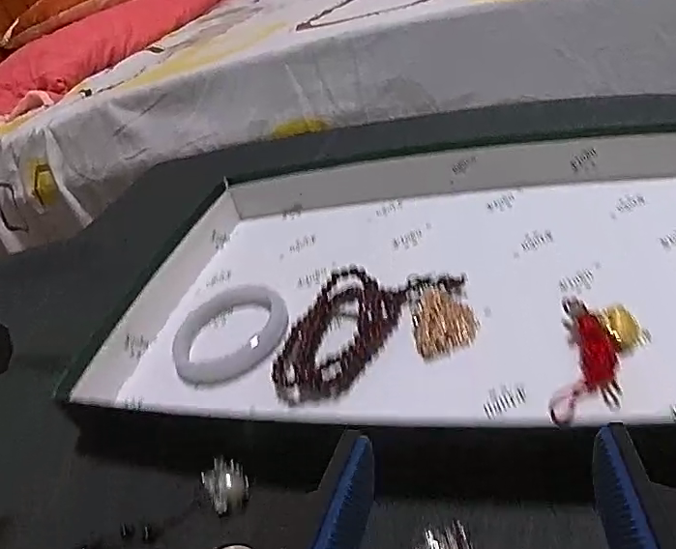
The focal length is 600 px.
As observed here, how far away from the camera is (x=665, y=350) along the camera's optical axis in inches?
8.29

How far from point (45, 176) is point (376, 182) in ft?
2.519

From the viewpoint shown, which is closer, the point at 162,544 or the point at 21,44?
the point at 162,544

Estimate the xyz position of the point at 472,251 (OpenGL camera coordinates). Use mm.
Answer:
(71, 12, -310)

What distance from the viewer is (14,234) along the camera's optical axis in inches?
41.83

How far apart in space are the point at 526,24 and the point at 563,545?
0.460 metres

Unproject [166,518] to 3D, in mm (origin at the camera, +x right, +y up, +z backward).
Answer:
(-80, -103, -238)

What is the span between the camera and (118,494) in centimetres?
25.9

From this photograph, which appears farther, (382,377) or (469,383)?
(382,377)

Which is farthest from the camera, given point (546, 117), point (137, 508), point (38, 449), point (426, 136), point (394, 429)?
point (426, 136)

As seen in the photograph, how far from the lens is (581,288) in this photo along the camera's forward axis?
0.845ft

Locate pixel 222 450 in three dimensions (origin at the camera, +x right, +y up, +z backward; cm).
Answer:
(-5.1, -7.3, -24.1)

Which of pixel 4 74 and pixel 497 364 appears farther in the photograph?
pixel 4 74

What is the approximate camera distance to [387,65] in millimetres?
571

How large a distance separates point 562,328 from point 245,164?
0.433 m

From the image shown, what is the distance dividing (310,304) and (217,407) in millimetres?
77

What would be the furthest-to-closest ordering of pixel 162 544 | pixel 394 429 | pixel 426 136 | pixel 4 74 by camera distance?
1. pixel 4 74
2. pixel 426 136
3. pixel 162 544
4. pixel 394 429

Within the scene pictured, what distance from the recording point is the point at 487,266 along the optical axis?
0.970 feet

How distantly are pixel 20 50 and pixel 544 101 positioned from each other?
1.412m

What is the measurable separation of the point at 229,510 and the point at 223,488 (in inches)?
0.46

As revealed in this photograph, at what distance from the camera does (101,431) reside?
0.918ft

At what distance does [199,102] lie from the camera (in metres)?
0.712

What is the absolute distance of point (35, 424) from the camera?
1.084ft
